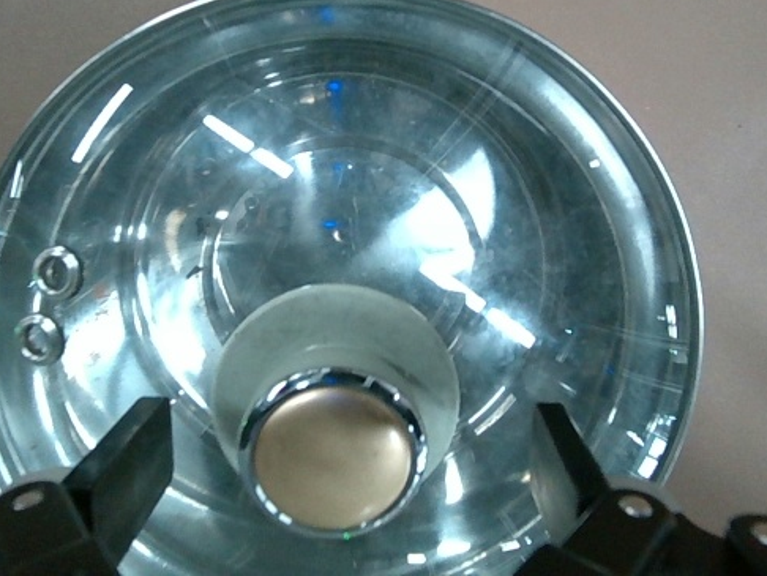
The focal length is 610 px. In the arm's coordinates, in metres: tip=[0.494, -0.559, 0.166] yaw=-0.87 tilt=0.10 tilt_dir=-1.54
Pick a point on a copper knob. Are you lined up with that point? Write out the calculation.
Copper knob: pixel (335, 445)
Spot straight below the gripper: (353, 435)
Error right in the picture ≈ -0.004 m
Error up in the picture ≈ 0.010 m
Picture right, in the arm's axes = (cos(yaw), sin(yaw)) = (cos(-0.87), sin(-0.87)) = (0.645, -0.764)
Picture up, in the arm's axes = (-sin(yaw), cos(yaw)) = (0.764, 0.645)
Move = error right * picture right + error up * picture up = -0.004 * (0.645, -0.764) + 0.010 * (0.764, 0.645) = (0.005, 0.010) m
Target = tip + move = (0.494, -0.559) + (0.005, 0.010) = (0.499, -0.549) m
Distance to move = sqrt(0.005^2 + 0.010^2) = 0.011 m
Lined up (within 0.02 m)? 0.011 < 0.02, so yes
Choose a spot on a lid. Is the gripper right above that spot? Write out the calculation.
Lid: pixel (354, 183)
Spot straight below the gripper: (353, 435)
Error right in the picture ≈ 0.002 m
Error up in the picture ≈ 0.063 m
Picture right, in the arm's axes = (cos(yaw), sin(yaw)) = (cos(-0.87), sin(-0.87)) = (0.645, -0.764)
Picture up, in the arm's axes = (-sin(yaw), cos(yaw)) = (0.764, 0.645)
Move = error right * picture right + error up * picture up = 0.002 * (0.645, -0.764) + 0.063 * (0.764, 0.645) = (0.049, 0.039) m
Target = tip + move = (0.494, -0.559) + (0.049, 0.039) = (0.543, -0.520) m
Distance to move = sqrt(0.049^2 + 0.039^2) = 0.063 m
Lined up (within 0.02 m)? 0.063 >= 0.02, so no
